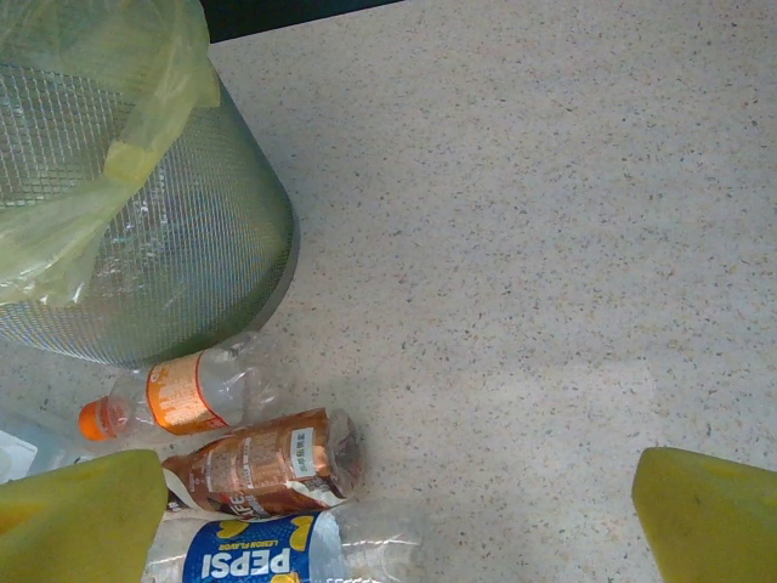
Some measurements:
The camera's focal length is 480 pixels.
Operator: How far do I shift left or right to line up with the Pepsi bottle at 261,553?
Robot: From here, 7.4cm to the left.
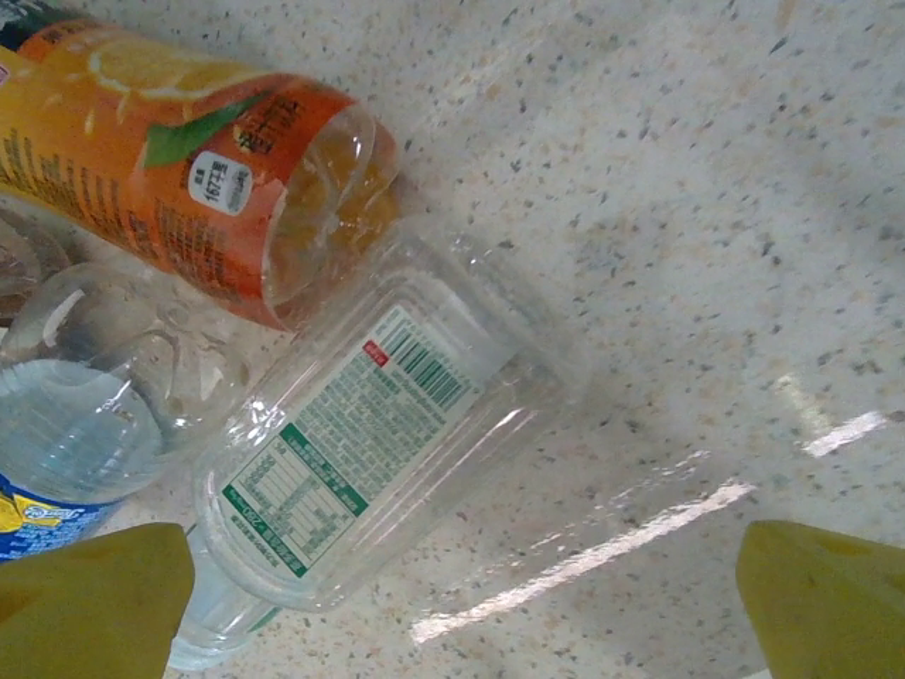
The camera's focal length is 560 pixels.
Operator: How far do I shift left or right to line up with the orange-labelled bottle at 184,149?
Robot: From here, 6.1cm to the left.
